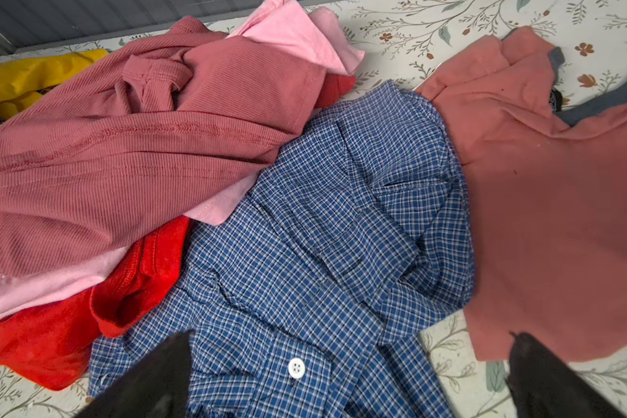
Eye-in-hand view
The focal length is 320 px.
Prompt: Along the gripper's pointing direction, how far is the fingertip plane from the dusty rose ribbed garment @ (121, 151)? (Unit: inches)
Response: Approximately 6.3 in.

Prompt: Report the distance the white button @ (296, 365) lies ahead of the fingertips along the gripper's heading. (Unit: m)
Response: Something like 0.082 m.

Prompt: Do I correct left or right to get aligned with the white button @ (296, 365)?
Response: Should be left.

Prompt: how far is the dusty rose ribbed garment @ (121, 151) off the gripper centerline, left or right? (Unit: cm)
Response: 16.9 cm to the left, more or less.

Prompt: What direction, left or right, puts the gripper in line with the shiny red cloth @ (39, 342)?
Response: Left!

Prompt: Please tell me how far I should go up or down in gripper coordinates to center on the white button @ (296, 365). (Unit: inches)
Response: The up/down offset of the white button @ (296, 365) from the tool axis, in the gripper frame, is 5.2 in down.

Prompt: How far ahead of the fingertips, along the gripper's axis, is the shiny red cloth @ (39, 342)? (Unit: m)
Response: Approx. 0.099 m.

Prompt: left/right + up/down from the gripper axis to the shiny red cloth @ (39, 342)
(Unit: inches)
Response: Shift 9.1 in to the left and 5.1 in down.

